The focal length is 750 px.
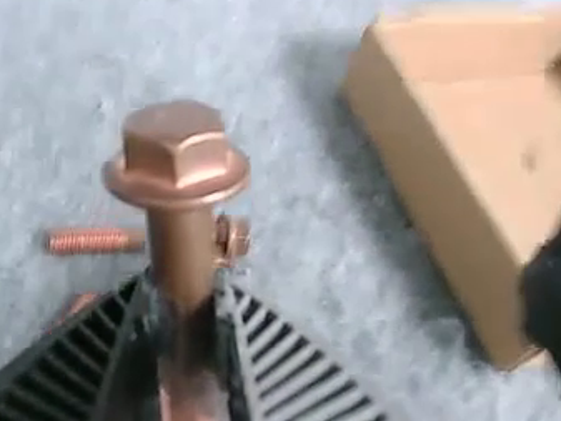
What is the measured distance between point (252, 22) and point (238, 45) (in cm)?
1.9

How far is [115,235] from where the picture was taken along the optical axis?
10.50 inches

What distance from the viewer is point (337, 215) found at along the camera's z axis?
317 mm

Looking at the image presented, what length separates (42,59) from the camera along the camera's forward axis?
0.31 meters

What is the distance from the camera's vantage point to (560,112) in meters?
0.41

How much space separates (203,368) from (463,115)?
278mm

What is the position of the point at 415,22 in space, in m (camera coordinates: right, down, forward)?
(0.060, -0.084, 0.343)

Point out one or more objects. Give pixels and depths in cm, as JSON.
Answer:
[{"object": "bolt", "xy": [175, 163], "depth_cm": 10.0}]

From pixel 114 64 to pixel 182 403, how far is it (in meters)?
0.22

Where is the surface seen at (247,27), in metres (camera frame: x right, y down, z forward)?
(-0.016, -0.089, 0.364)

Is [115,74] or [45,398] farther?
[115,74]

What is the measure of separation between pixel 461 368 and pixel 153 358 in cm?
19.6

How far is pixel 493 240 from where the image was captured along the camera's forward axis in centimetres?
28.5

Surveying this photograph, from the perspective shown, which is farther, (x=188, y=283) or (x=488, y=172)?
(x=488, y=172)

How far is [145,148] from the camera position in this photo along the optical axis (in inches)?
3.96

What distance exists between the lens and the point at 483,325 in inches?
11.67

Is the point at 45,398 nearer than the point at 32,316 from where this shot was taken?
Yes

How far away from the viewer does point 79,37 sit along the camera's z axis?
324mm
